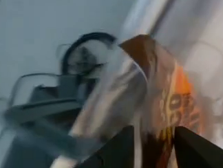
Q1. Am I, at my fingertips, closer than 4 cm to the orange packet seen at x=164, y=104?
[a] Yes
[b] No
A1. a

